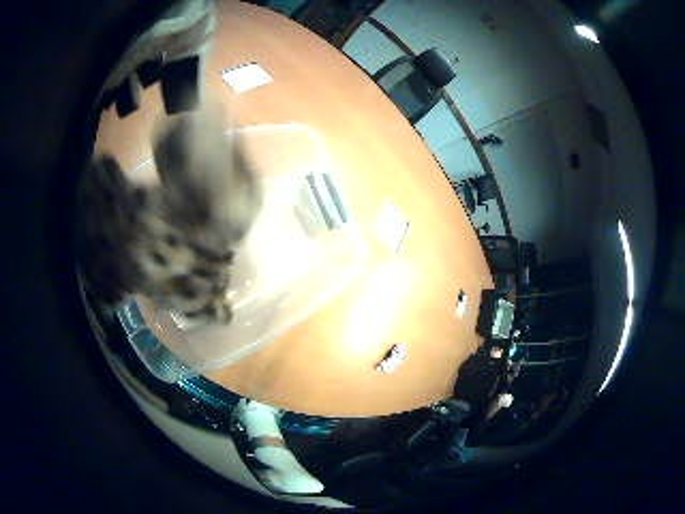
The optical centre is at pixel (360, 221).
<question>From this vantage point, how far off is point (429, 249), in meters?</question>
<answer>0.728</answer>
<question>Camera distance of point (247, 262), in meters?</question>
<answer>0.305</answer>
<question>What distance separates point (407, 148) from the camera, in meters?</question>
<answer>0.854</answer>
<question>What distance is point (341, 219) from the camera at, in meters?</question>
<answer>0.301</answer>
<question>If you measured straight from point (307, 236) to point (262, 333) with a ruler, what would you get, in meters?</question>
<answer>0.259</answer>
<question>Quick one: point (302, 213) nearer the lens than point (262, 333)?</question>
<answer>no</answer>
